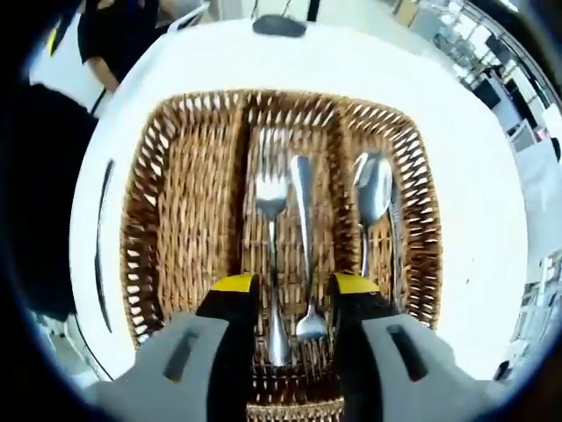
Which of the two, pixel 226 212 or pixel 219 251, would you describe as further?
pixel 219 251

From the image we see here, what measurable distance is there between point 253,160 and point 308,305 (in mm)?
135

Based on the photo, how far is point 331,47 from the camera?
244 millimetres

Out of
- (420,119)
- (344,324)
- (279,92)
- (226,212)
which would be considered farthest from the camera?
(420,119)

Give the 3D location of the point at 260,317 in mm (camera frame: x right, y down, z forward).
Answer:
(-25, 101, 129)

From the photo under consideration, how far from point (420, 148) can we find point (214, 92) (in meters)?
0.190

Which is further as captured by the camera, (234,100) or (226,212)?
(234,100)

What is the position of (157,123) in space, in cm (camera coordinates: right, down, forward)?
(-12.2, -6.7, 13.0)

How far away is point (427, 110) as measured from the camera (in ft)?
0.757

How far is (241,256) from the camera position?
0.141 meters

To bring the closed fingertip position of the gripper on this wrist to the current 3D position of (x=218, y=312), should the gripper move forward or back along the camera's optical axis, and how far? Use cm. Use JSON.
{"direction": "back", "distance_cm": 5.8}

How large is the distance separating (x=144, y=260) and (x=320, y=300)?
15.7 cm

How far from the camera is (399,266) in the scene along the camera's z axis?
14.7 cm

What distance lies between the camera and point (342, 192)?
136mm

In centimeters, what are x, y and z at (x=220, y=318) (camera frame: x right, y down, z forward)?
(-3.1, 5.4, 6.5)

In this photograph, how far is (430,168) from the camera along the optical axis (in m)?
0.133

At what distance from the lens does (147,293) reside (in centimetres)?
11.3

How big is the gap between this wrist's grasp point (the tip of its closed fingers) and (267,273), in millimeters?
33

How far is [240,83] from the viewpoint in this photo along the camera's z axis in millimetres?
199

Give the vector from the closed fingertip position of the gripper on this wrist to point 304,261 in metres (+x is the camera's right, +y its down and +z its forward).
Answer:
(0.000, -0.002, 0.017)

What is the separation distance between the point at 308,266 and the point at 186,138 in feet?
0.559

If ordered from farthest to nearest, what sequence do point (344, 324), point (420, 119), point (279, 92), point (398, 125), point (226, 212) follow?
point (420, 119) > point (398, 125) > point (279, 92) > point (226, 212) > point (344, 324)

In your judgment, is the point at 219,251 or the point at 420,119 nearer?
the point at 219,251

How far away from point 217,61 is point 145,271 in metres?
0.283

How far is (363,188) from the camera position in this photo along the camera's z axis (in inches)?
5.66

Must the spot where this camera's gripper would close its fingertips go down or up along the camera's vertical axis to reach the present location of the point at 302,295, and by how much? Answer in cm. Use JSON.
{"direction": "down", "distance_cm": 2.6}

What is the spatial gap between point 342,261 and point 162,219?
162mm
